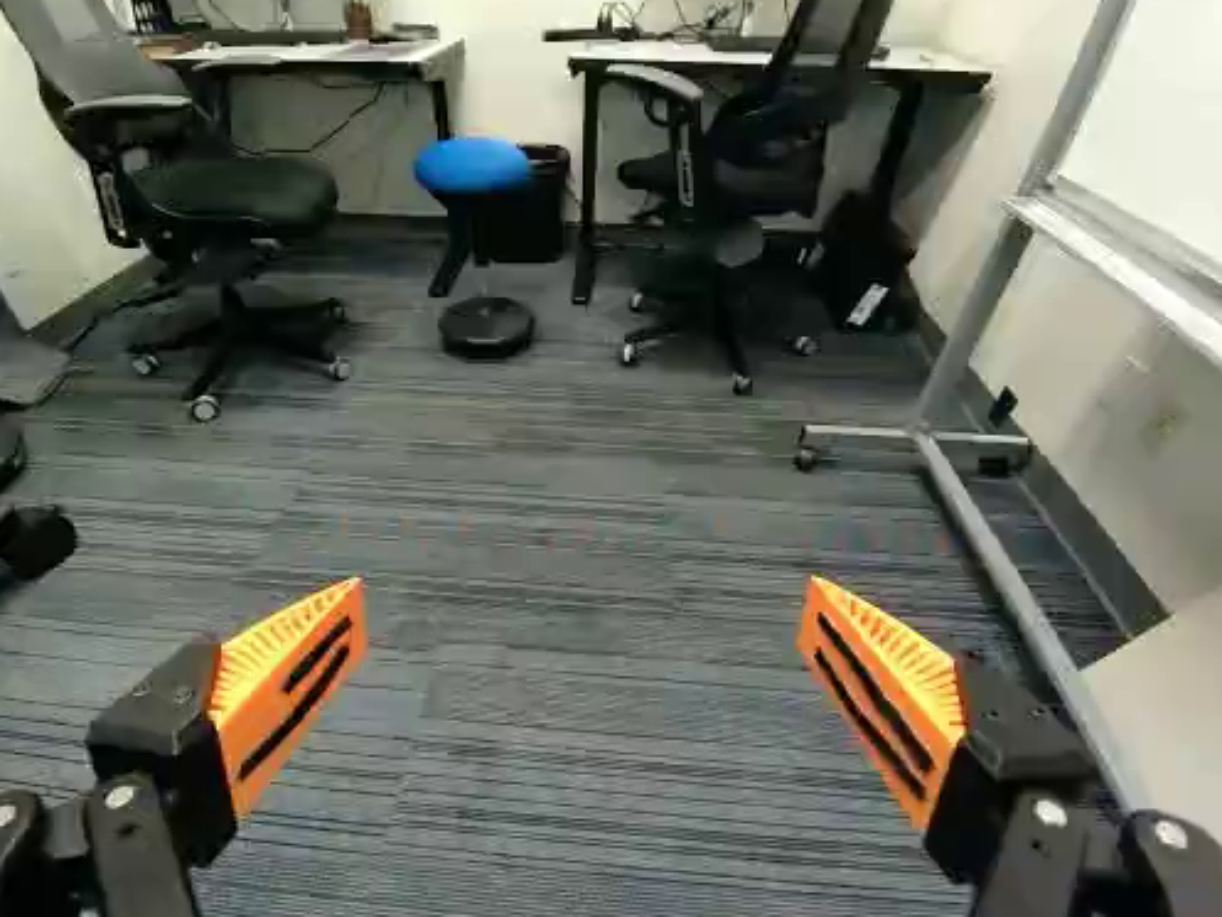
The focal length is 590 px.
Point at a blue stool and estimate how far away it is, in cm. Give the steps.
Position in the image: (473, 175)
Opposite edges: (472, 138), (479, 357)
Size in the image = sqrt((479 - 472)^2 + (357 - 138)^2) = 219 px
True size: about 61.2 cm
Distance from the camera = focal length * true size / size in the image = 590 * 61.2 / 219 = 164.9 cm
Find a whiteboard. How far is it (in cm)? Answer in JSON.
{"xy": [1203, 138], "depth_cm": 76.4}
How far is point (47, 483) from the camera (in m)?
1.449
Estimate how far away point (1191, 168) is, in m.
0.784
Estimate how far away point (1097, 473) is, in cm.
123.5
